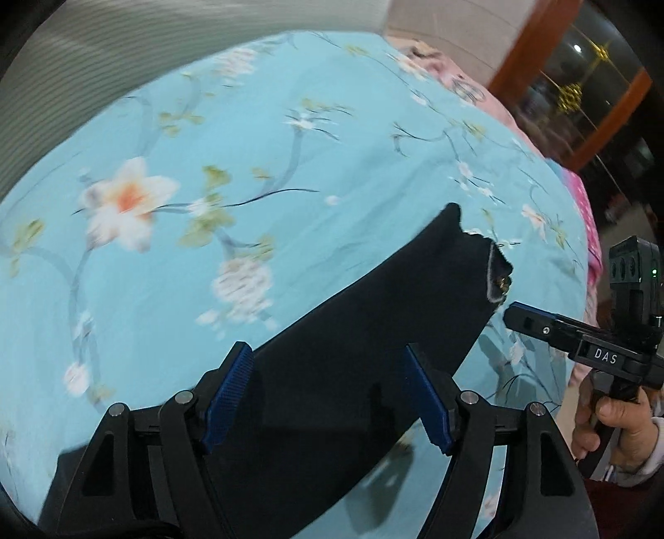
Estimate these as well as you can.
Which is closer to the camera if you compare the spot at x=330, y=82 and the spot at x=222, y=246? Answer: The nearer one is the spot at x=222, y=246.
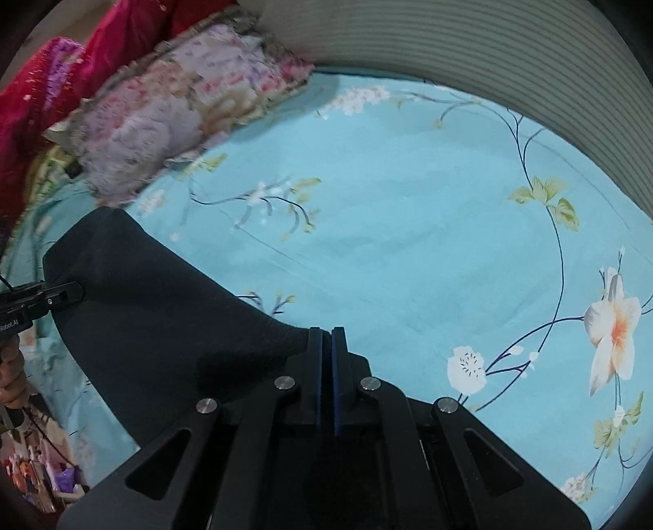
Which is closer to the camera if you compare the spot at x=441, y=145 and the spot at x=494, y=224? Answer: The nearer one is the spot at x=494, y=224.
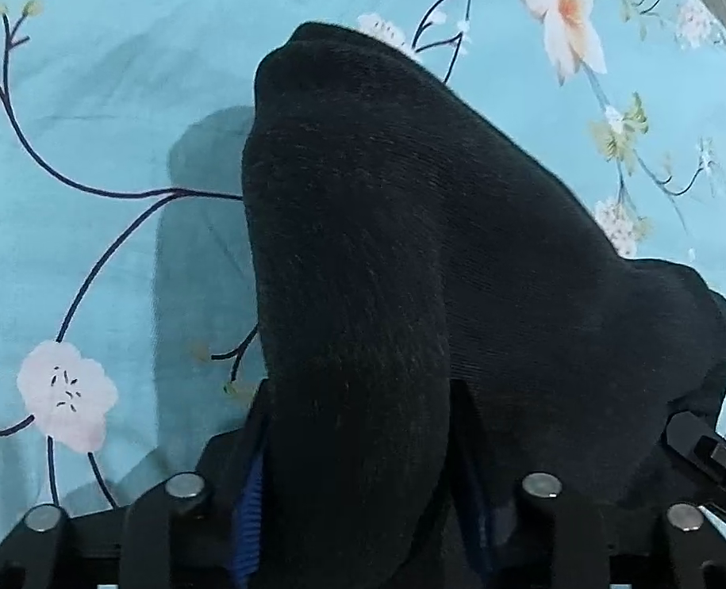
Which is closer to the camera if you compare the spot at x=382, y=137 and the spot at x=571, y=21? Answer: The nearer one is the spot at x=382, y=137.
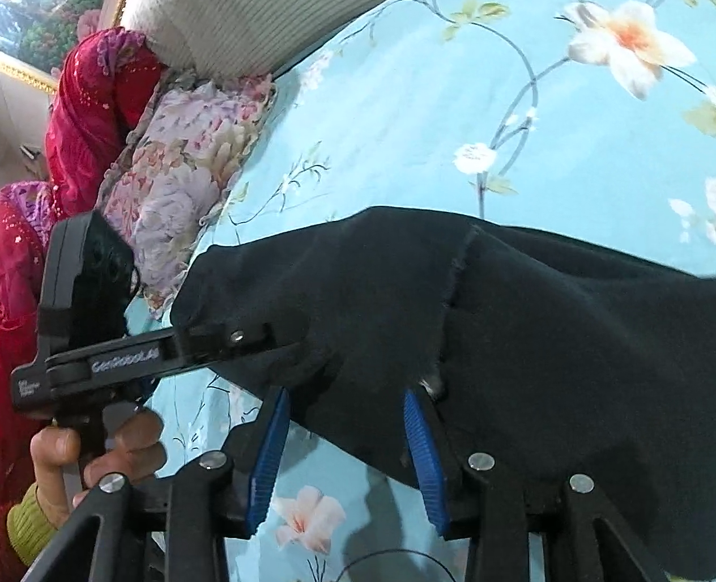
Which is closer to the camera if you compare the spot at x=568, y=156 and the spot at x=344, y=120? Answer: The nearer one is the spot at x=568, y=156.
